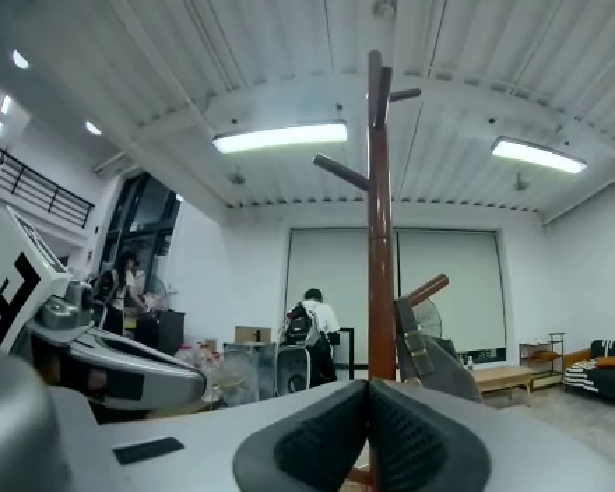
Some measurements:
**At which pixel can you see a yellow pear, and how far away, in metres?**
The camera can't see the yellow pear from here.

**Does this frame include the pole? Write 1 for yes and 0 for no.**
1

